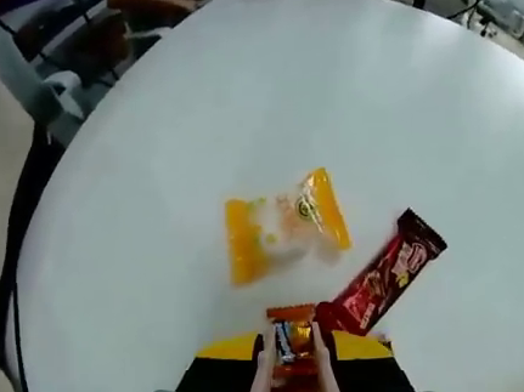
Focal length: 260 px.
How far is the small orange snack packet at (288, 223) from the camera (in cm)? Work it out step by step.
Physical span ≈ 6.9 cm
Edge pixels: (228, 245), (339, 206)
Apparent span = sqrt((339 - 228)^2 + (245 - 206)^2) = 118 px
Distance from the camera = focal length * physical span / apparent span = 260 * 6.9 / 118 = 15.2 cm
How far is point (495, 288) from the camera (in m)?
0.143
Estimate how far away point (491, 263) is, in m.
0.151
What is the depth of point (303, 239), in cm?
14.2
